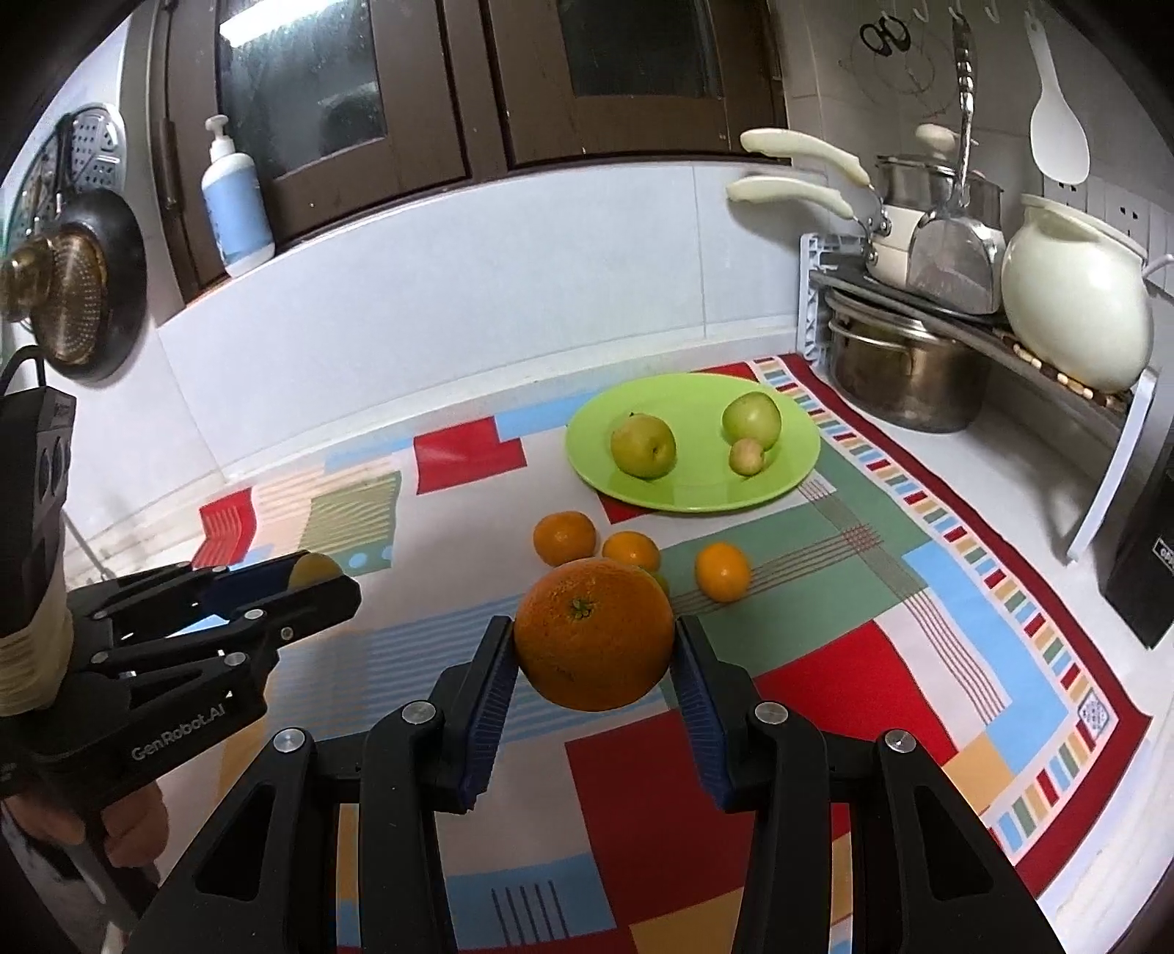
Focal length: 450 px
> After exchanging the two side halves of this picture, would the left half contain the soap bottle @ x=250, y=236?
no
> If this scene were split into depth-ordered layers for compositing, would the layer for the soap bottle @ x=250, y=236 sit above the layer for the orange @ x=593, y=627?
no
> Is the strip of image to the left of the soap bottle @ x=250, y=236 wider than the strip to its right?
no
